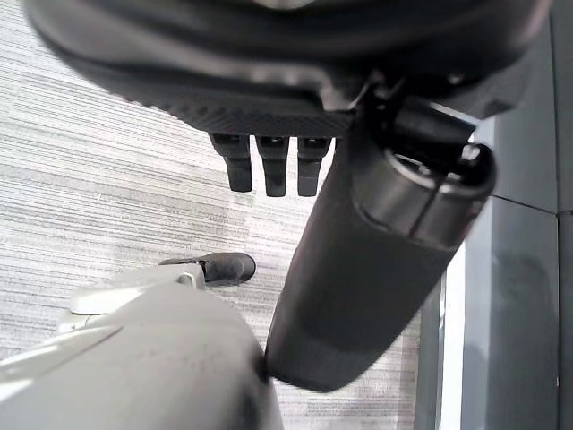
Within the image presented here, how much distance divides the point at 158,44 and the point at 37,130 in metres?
0.640

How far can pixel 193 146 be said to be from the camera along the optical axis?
56.0cm

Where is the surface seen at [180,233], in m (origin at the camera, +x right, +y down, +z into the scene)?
(-0.237, 0.016, 0.541)

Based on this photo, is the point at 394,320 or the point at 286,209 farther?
the point at 286,209

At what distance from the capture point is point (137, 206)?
521mm

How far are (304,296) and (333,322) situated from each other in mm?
11

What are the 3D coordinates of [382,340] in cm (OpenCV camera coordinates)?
(2.4, 3.4, 8.0)

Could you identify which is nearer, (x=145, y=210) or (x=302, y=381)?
(x=302, y=381)

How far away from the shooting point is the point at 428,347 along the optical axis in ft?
2.172

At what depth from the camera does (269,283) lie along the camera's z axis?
0.590m

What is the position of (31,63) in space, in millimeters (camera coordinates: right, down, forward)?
(-487, -295, 483)

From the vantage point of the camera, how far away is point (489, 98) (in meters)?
0.050

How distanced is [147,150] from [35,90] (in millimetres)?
208

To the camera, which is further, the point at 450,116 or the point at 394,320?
the point at 394,320

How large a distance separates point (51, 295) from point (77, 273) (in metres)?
0.053

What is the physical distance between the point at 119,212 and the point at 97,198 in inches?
1.76

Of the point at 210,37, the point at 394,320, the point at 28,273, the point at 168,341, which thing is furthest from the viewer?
the point at 28,273

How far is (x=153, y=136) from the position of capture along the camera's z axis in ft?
1.765

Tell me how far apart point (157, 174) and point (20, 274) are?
28.2 centimetres

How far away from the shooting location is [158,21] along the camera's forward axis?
41mm

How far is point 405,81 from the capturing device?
48mm

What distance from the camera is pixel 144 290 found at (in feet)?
0.588

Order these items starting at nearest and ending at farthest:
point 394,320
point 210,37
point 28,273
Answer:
point 210,37 → point 394,320 → point 28,273
